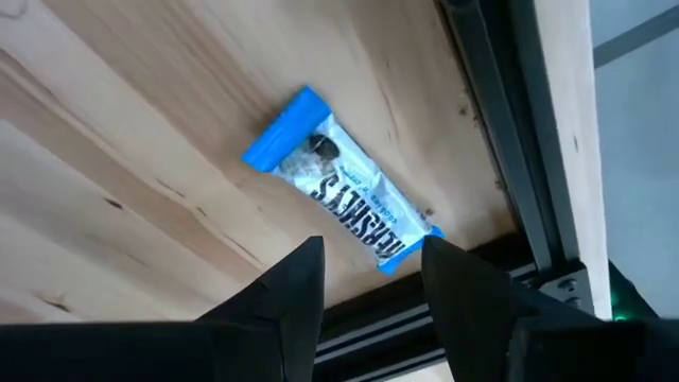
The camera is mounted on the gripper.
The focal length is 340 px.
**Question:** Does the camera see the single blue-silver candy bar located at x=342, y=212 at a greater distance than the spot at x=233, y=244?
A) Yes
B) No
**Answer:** B) No

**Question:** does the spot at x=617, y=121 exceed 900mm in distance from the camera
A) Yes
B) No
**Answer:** A) Yes

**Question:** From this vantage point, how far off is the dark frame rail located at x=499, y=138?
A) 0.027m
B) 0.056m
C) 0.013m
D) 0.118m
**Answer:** D) 0.118m

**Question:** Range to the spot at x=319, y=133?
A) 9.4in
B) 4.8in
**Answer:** B) 4.8in

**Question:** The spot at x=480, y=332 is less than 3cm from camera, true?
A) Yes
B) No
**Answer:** B) No

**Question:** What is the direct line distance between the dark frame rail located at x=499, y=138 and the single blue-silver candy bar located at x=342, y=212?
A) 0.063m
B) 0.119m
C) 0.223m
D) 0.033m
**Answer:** A) 0.063m

